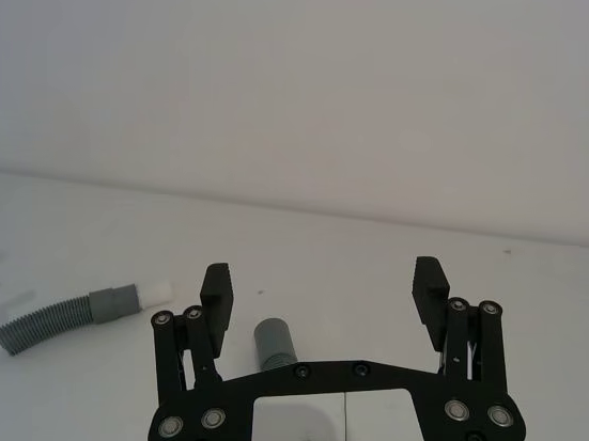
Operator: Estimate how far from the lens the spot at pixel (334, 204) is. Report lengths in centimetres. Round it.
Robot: Somewhere near 49 cm.
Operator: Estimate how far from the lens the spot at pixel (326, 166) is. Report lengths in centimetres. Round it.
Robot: Somewhere near 46 cm.
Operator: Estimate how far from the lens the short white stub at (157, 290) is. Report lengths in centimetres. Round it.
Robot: Somewhere near 38 cm.
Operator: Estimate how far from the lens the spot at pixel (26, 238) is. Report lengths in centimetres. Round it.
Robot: Somewhere near 44 cm.
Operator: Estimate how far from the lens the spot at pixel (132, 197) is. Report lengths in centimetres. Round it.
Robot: Somewhere near 51 cm.
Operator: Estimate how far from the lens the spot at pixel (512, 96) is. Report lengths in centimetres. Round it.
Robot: Somewhere near 38 cm.
